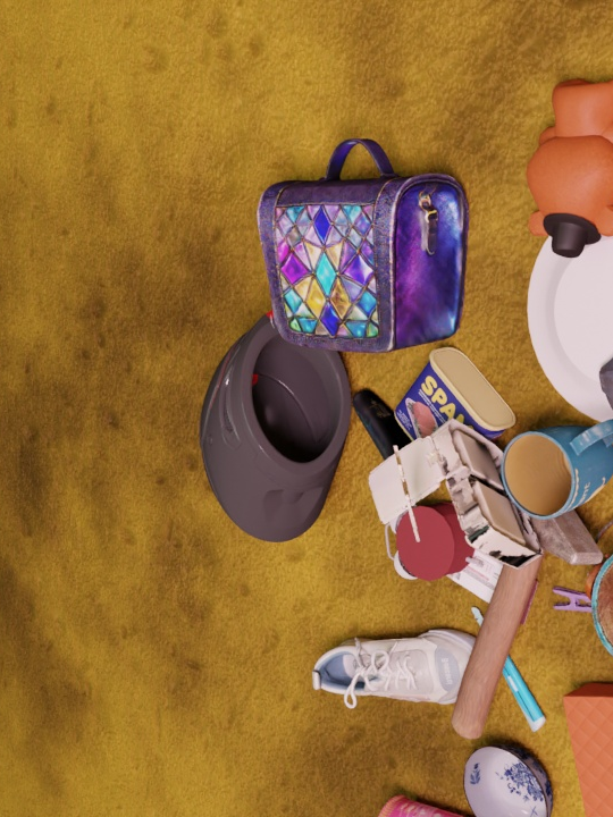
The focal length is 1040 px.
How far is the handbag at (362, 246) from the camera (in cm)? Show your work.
Opposite edges: (360, 138), (360, 352)
Actual size parallel to the image plane ≈ 23.3 cm
Size in pixels = 352 − 138 = 214 px
Depth = focal length × actual size / size in pixels = 1040 × 23.3 / 214 = 113.2 cm
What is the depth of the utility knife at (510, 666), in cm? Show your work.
Opposite edges: (476, 606), (541, 728)
Actual size parallel to the image plane ≈ 15.4 cm
Size in pixels = √((541 − 476)² + (728 − 606)²) = 138 px
Depth = focal length × actual size / size in pixels = 1040 × 15.4 / 138 = 116.1 cm
